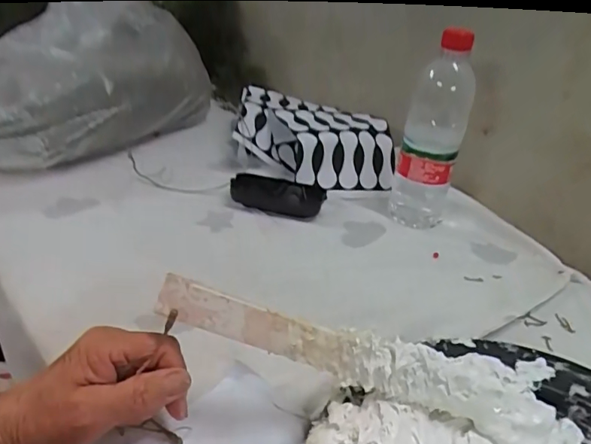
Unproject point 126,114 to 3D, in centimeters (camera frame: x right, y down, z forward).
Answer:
(-20.3, -12.9, 60.4)

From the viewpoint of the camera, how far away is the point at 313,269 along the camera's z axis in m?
0.515

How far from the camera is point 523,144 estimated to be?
61.7cm

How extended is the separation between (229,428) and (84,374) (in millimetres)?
106

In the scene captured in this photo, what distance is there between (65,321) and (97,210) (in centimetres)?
17.1

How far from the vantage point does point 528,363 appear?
369 millimetres

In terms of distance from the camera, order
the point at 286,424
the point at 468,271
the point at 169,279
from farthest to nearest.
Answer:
the point at 468,271 > the point at 286,424 > the point at 169,279

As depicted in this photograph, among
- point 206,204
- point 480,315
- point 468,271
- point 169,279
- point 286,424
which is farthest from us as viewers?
point 206,204

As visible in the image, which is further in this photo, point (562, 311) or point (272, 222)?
point (272, 222)

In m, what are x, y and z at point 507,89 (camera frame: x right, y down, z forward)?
(0.246, -0.153, 0.582)

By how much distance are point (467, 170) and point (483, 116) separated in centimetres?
8.6

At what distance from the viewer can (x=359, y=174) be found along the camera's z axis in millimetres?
651

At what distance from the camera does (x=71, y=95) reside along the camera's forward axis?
54.7cm

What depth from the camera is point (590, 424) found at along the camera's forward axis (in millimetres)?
344

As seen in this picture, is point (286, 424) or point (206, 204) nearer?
point (286, 424)

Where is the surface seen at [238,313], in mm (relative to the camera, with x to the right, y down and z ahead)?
(-34, 55, 304)

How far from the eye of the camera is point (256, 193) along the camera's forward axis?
59.2 cm

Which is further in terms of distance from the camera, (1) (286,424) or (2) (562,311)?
(2) (562,311)

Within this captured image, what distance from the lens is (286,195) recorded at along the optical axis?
0.595 meters

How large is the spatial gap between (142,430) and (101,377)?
0.204 ft

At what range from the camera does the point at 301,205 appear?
1.943 ft

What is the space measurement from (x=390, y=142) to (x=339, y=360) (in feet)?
1.440

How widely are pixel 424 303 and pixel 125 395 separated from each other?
29.6 cm
